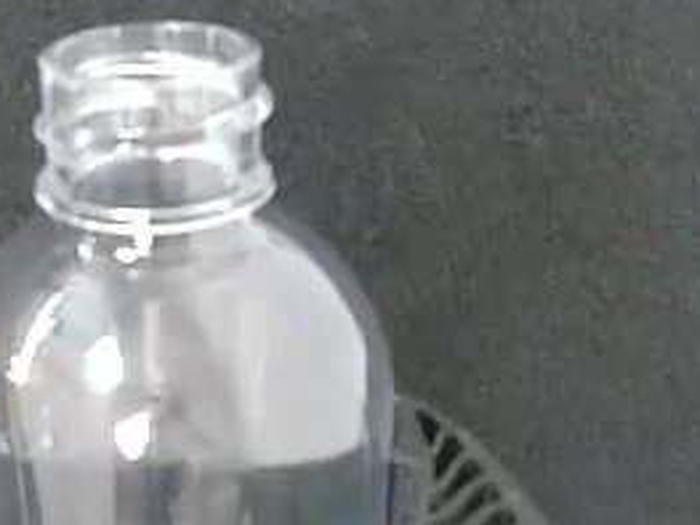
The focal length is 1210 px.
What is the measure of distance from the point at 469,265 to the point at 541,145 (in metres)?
0.026

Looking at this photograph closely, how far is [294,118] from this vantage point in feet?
0.654

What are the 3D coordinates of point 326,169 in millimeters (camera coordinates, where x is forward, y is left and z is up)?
(199, 4, 15)

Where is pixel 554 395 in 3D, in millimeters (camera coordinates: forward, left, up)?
(200, -32, -21)

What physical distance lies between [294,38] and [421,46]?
0.073 feet

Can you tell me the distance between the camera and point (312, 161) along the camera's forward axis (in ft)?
0.651

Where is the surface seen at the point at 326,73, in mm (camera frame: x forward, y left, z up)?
(203, 4, 32)

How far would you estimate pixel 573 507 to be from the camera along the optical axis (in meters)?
0.196

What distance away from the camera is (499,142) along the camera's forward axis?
210mm

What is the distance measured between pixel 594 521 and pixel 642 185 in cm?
5.8

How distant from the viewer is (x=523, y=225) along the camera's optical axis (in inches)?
8.15

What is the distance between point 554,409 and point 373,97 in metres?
0.058

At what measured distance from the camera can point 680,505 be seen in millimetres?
202

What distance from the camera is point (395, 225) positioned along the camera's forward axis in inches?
7.87

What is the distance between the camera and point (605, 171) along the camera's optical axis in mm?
214

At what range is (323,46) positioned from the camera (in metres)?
0.204
